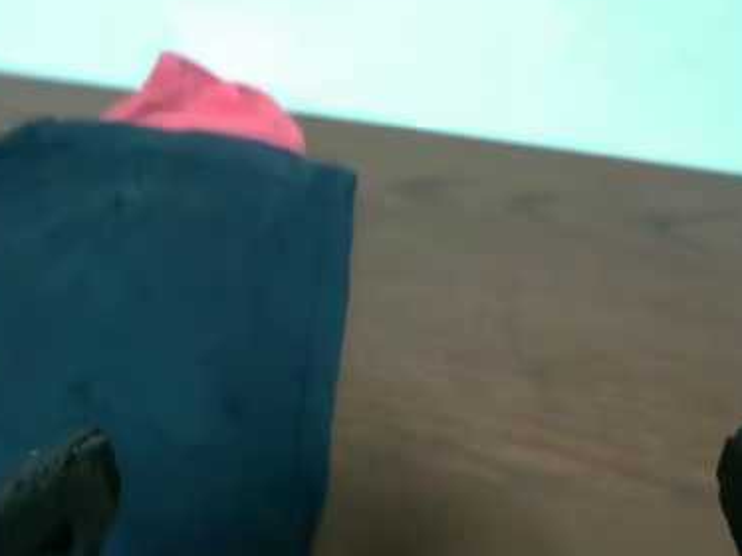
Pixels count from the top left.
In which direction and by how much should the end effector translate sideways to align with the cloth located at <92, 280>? left: 161 mm
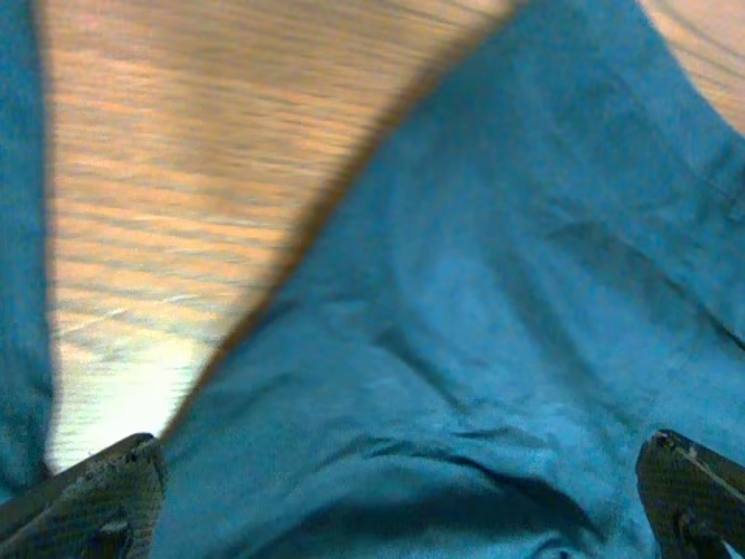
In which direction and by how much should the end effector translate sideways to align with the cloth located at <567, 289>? right: 97 mm
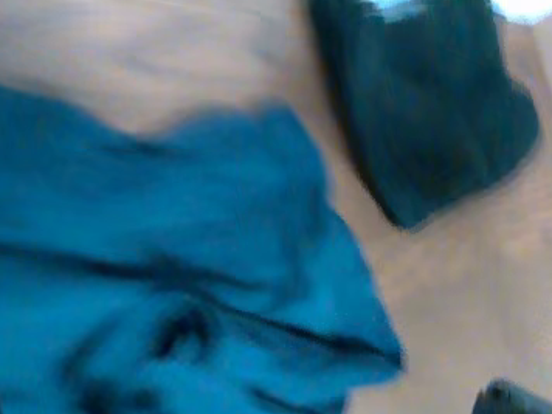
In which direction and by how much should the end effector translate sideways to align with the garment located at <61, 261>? left: 118 mm
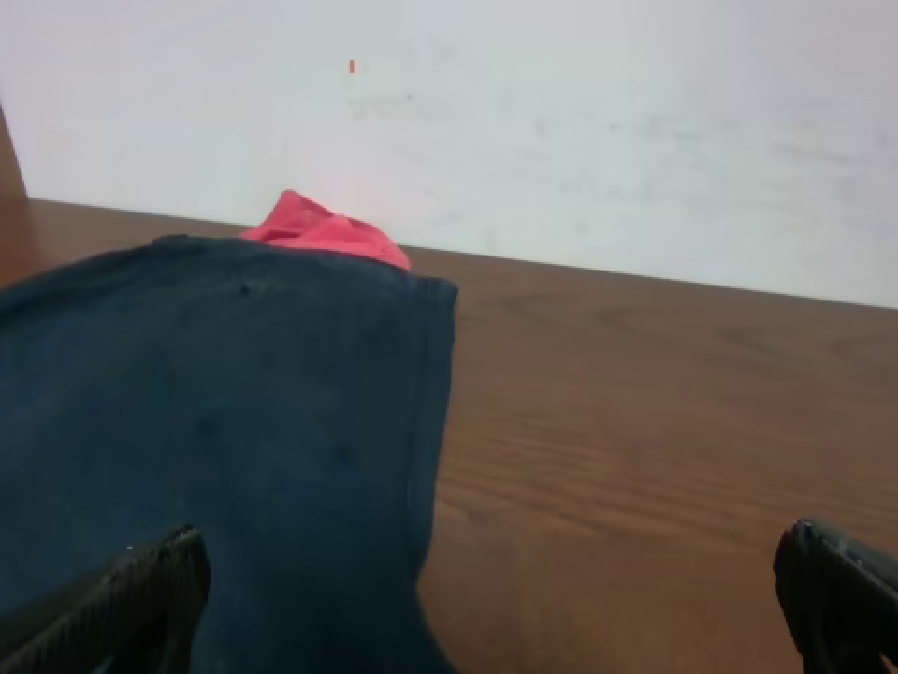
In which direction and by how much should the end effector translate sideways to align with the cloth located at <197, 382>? left: 148 mm
